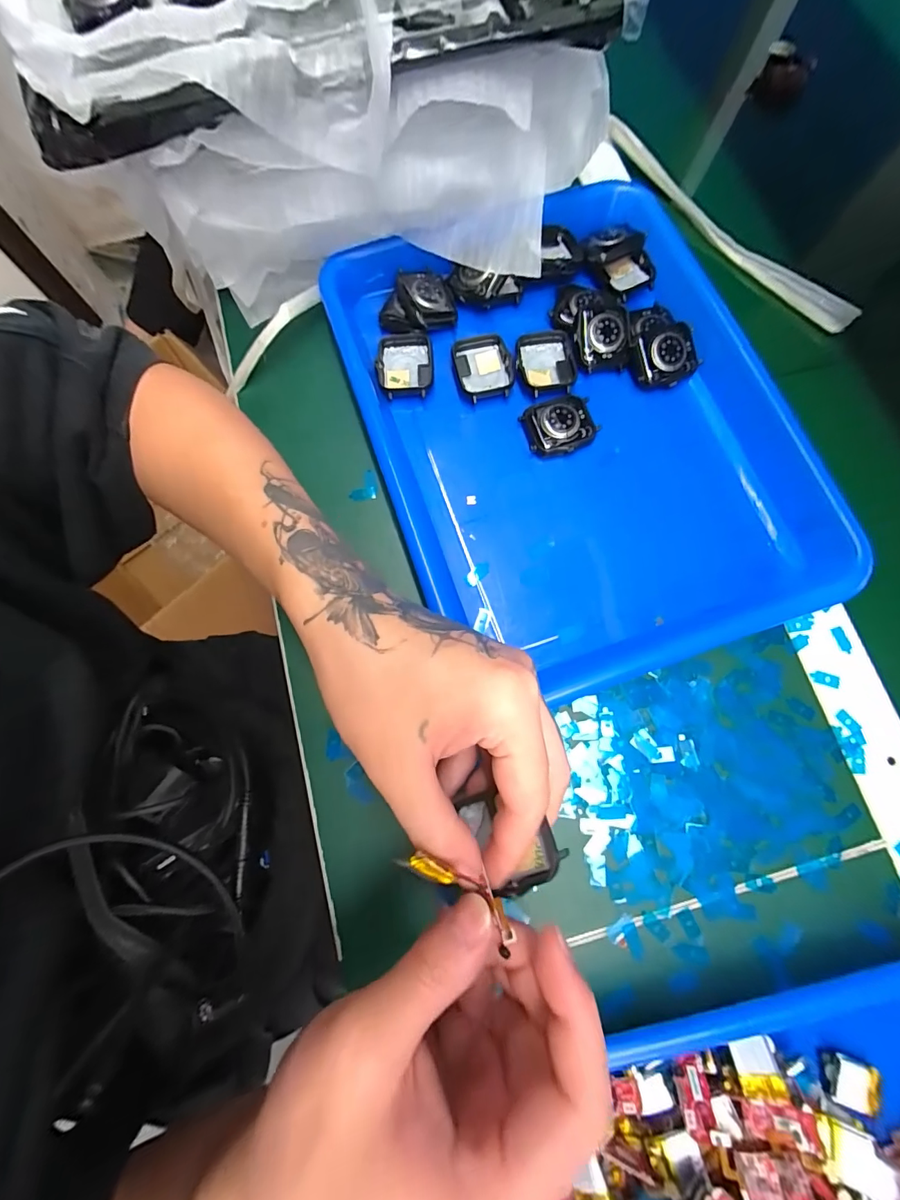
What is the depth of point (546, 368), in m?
0.29
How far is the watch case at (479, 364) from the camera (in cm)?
29.7
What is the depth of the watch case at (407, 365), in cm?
29.8
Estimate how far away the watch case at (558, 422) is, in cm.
28.7
